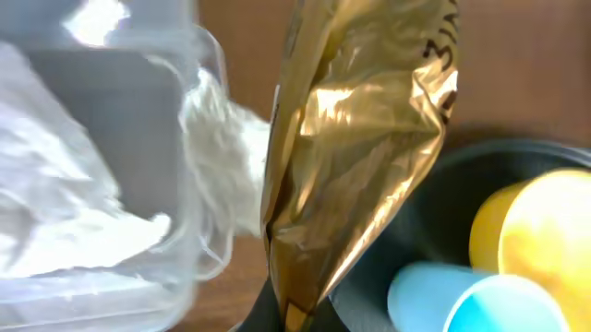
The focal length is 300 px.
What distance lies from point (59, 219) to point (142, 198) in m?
0.049

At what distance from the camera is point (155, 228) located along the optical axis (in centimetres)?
20.7

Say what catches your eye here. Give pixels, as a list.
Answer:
- small brown-gold wrapper (359, 138)

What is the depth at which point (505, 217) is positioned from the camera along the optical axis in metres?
0.200

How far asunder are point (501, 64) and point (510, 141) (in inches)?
2.84

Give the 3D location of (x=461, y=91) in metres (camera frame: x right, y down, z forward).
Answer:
(0.143, -0.065, 0.258)

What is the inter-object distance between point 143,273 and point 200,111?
0.409 ft

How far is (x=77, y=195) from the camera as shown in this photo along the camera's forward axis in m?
0.189

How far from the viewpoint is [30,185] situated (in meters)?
0.181

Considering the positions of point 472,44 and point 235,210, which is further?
point 472,44

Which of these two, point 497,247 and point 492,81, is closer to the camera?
point 497,247

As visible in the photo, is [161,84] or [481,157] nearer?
[161,84]

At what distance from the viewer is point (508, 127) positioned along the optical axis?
0.855 feet

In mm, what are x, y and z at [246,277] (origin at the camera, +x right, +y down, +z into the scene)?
(-37, 82, 224)

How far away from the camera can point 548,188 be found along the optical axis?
0.708ft

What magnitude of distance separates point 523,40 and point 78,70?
0.374m

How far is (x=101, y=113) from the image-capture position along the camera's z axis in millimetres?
218

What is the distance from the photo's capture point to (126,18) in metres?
0.219
